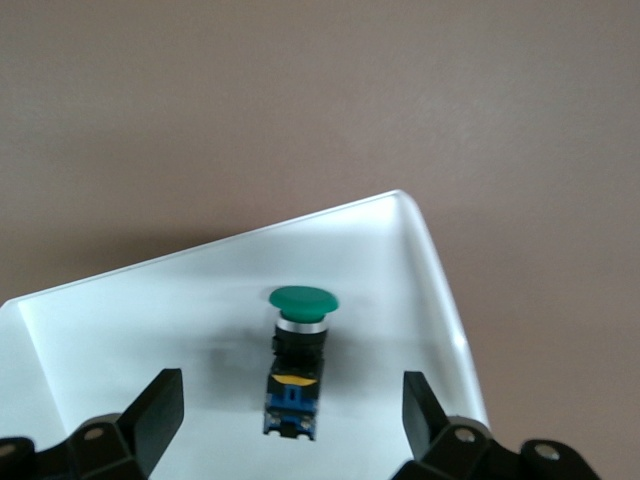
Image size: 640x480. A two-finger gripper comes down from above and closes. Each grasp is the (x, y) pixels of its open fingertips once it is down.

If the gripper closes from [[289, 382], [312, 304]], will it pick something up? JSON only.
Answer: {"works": false, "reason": "too_narrow"}

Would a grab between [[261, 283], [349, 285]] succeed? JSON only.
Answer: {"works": false, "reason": "slips"}

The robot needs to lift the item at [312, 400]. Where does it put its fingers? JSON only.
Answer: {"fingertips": [[257, 347], [343, 355]]}

